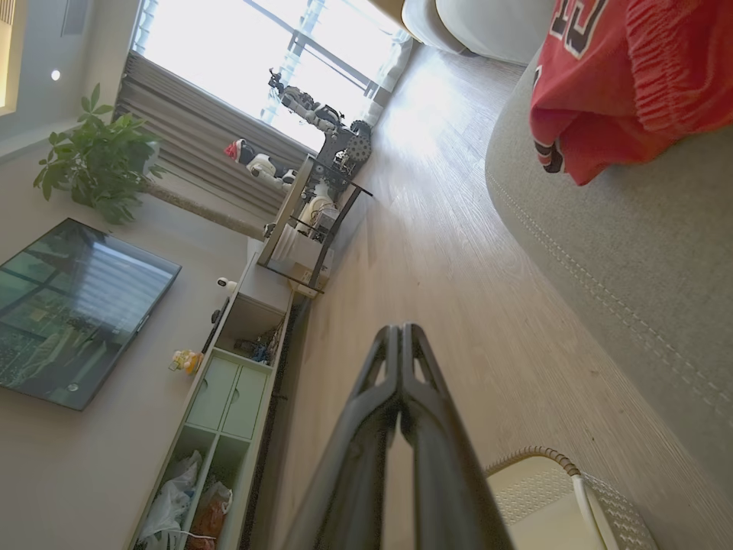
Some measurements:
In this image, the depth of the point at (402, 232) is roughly 1.62 m.
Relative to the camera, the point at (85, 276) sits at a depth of 2.34 m.
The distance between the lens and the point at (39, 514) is 1.48 m.
